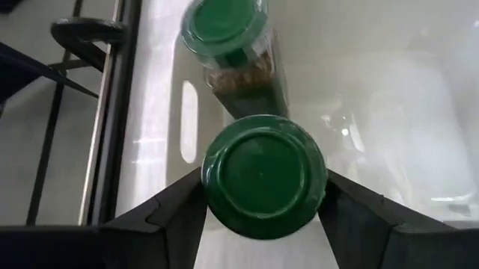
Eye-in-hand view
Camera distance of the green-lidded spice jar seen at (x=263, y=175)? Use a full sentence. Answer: The camera's distance to the green-lidded spice jar seen at (x=263, y=175) comes out to 0.080 metres.
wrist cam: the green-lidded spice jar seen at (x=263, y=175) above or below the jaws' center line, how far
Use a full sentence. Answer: Measured in the wrist cam image, the green-lidded spice jar seen at (x=263, y=175)'s vertical distance from the end effector's aim line is 0.016 metres up.
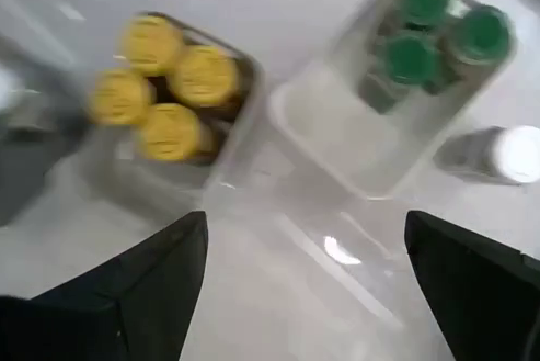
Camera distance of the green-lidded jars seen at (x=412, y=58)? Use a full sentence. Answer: The camera's distance to the green-lidded jars seen at (x=412, y=58) comes out to 0.276 metres.
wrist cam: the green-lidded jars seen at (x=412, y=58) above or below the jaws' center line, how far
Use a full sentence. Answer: Measured in the wrist cam image, the green-lidded jars seen at (x=412, y=58)'s vertical distance from the end effector's aim line is 0.036 metres up.
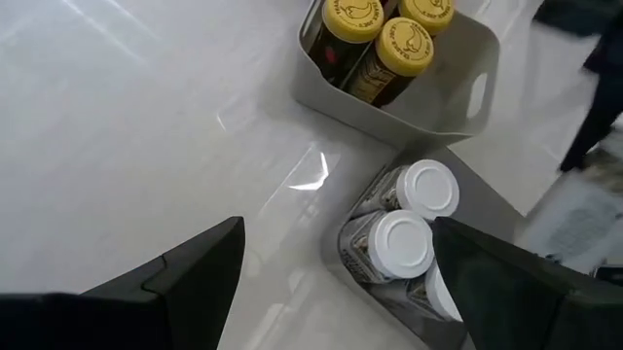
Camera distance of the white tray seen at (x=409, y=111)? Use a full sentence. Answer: The camera's distance to the white tray seen at (x=409, y=111) comes out to 0.373 metres.
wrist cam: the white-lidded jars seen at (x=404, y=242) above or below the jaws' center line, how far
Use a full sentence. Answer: Measured in the wrist cam image, the white-lidded jars seen at (x=404, y=242)'s vertical distance from the end effector's aim line is 0.056 metres down.
